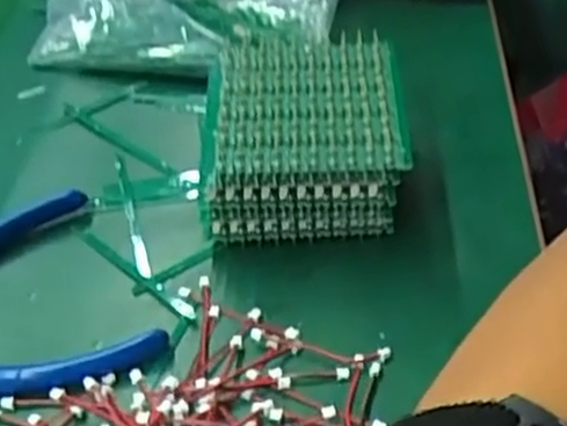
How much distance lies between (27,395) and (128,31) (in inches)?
9.55

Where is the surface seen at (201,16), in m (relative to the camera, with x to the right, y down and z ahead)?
(-0.046, -0.112, 0.494)

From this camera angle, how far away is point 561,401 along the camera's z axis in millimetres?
234

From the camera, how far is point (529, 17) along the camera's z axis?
3.189 ft

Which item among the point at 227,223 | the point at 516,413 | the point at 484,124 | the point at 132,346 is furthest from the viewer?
the point at 484,124

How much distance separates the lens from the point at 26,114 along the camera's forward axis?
0.476m

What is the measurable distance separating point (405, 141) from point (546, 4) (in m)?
0.708

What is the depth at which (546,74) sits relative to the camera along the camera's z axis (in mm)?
1023

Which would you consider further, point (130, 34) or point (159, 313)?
point (130, 34)

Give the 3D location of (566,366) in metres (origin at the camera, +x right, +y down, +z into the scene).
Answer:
(0.083, 0.045, 0.242)

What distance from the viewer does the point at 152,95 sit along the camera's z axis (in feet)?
1.597

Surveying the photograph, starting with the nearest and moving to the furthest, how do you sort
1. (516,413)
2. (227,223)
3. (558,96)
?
1. (516,413)
2. (227,223)
3. (558,96)

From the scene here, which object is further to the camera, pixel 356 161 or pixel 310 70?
pixel 310 70

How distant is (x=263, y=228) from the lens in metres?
0.373

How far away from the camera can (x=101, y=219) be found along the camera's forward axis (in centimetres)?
40.7

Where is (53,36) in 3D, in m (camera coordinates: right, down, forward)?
(-0.135, -0.104, 0.517)

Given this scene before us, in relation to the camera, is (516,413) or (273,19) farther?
(273,19)

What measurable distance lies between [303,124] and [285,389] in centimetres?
11.2

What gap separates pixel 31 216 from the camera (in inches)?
15.72

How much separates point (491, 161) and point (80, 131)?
21.8 cm

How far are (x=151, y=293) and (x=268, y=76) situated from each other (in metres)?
0.112

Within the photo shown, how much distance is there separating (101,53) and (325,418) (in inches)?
11.26

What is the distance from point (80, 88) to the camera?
50.3 centimetres
